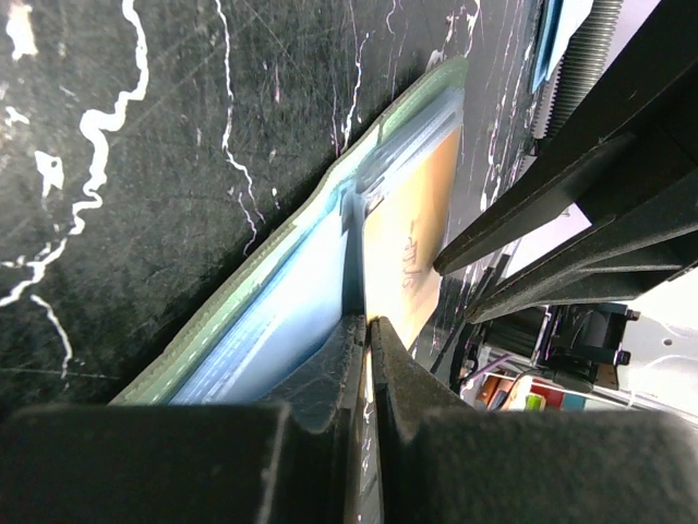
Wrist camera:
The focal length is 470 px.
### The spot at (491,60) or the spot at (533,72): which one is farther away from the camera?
spot at (533,72)

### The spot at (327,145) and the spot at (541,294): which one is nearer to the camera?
spot at (327,145)

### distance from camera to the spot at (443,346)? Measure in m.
0.358

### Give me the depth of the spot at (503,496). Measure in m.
0.029

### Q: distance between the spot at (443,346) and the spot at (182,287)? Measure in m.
0.301

